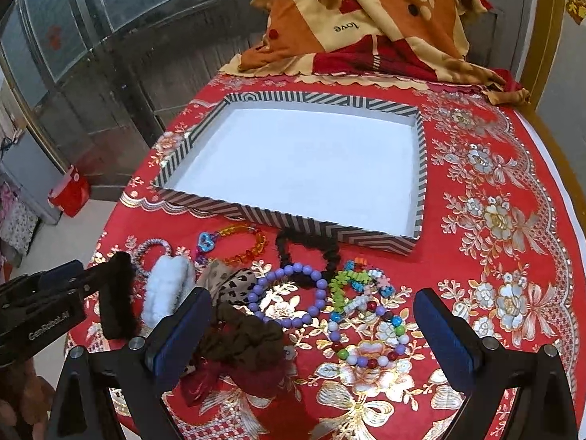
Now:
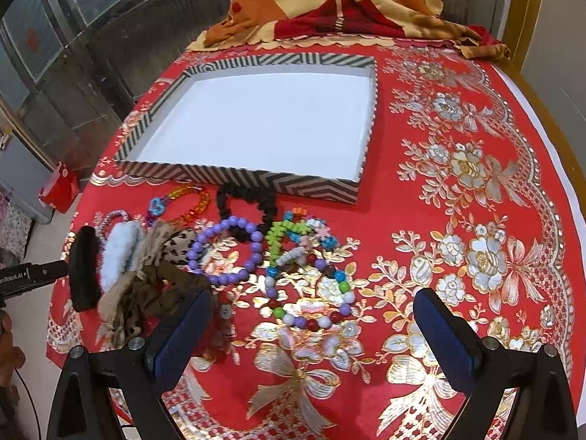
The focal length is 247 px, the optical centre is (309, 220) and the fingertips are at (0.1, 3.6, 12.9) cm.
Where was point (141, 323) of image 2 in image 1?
[196, 362]
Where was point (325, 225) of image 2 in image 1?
[384, 275]
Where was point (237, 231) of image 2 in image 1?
[301, 277]
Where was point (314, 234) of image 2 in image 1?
[374, 283]
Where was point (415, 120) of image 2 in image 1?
[454, 173]
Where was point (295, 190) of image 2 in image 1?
[356, 241]
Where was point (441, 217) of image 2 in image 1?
[477, 267]
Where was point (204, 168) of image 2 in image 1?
[266, 212]
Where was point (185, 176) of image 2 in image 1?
[239, 214]
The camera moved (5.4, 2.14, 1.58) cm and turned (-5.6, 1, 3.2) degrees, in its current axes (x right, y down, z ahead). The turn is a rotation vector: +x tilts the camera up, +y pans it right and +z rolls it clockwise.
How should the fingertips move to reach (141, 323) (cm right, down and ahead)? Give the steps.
Match in image 1: (196, 362)
Lens distortion: too large to triangulate
Estimated depth ≈ 17.0 cm
Right of the camera ≈ -15.2 cm
Down from the camera ≈ 9.2 cm
From the fingertips = (right, down, depth) - fingertips = (-15.2, 9.2, 17.0) - (0.1, 3.6, 12.9) = (-15.3, 5.6, 4.1) cm
Would the fingertips close on that exact spot? no
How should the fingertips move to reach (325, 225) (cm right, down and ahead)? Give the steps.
Match in image 1: (384, 275)
Lens distortion: too large to triangulate
Estimated depth ≈ 19.9 cm
Right of the camera = (x - centre x) * depth / focal length = (325 - 309) * 19.9 / 247 = 1.3 cm
Down from the camera = (y - centre y) * depth / focal length = (225 - 220) * 19.9 / 247 = 0.4 cm
From the fingertips = (right, down, depth) - fingertips = (1.3, 0.4, 19.9) - (0.1, 3.6, 12.9) = (1.2, -3.2, 7.0) cm
Would the fingertips close on that exact spot? no
